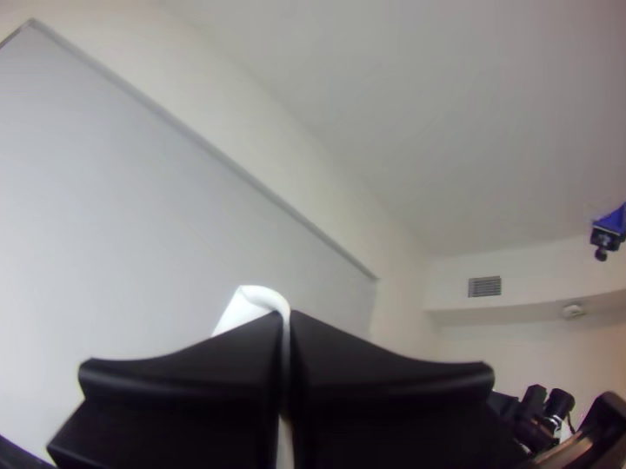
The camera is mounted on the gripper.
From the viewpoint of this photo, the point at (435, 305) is 6.0 feet away.
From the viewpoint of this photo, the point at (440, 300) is 6.0 feet away.
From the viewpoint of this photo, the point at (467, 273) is 5.8 feet away.
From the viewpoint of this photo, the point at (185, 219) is 2.7 feet away.
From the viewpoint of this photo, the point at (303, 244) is 3.7 feet away.
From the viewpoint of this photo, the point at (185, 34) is 2.9 feet away.
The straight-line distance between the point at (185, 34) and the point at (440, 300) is 6.6 feet.
